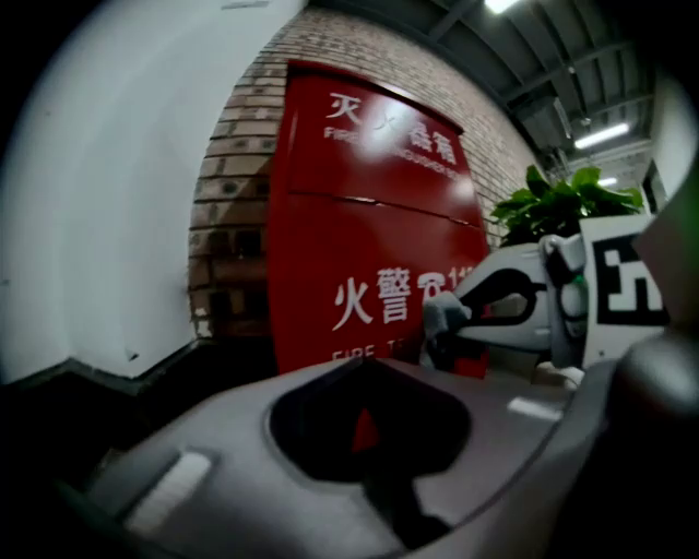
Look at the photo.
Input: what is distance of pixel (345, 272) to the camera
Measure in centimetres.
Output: 15.6
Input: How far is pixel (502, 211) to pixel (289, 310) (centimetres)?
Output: 75.2
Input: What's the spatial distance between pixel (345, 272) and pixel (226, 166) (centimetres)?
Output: 38.5
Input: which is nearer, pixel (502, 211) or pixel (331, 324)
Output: pixel (331, 324)
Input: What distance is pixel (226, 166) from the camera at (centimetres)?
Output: 26.9
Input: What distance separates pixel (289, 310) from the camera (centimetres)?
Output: 13.7
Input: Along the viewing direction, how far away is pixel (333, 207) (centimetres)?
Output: 15.3
